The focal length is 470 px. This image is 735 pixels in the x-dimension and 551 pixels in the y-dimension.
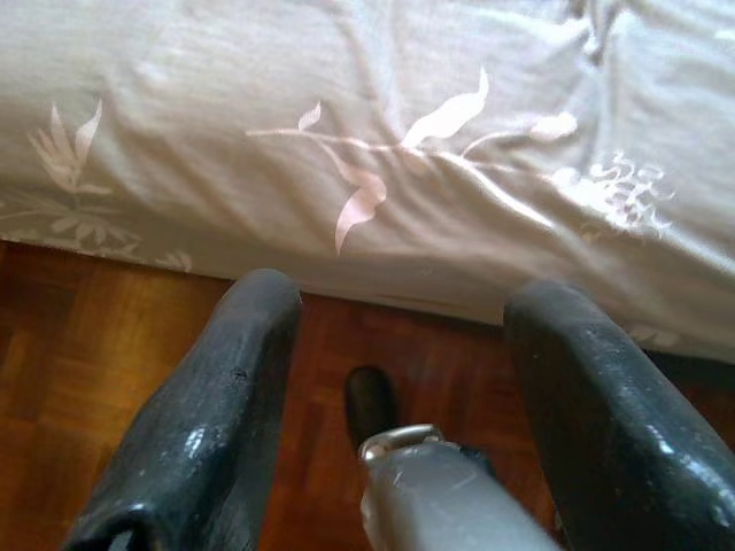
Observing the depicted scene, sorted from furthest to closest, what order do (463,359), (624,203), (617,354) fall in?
(463,359) > (624,203) > (617,354)

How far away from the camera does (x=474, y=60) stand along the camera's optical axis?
0.286 metres

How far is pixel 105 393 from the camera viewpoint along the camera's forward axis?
0.703 m

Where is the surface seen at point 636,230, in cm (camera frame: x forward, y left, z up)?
(27.9, -16.0, 2.8)

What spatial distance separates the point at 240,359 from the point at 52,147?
31.5 cm

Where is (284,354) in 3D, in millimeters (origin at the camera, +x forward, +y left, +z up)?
(86, 16, -14)

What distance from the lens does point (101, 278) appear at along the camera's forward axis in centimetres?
71.1

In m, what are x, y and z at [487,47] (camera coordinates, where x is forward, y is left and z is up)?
(0.286, -0.072, 0.141)

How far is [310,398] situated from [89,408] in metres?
0.338

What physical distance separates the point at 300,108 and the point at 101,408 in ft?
2.063

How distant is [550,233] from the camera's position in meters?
0.286

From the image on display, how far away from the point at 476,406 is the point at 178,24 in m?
0.597

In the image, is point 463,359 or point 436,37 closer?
point 436,37

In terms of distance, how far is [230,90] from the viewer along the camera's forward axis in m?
0.289

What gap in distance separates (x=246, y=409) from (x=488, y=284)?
0.269 m

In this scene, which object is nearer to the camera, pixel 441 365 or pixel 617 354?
pixel 617 354

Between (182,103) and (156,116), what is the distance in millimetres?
18

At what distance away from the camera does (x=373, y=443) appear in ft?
1.431

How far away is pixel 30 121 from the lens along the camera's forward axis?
29.5cm

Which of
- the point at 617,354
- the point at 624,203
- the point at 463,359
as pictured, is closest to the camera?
the point at 617,354

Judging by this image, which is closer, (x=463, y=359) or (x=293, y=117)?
(x=293, y=117)

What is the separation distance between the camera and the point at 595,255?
11.35 inches

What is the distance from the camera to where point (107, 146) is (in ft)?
0.974
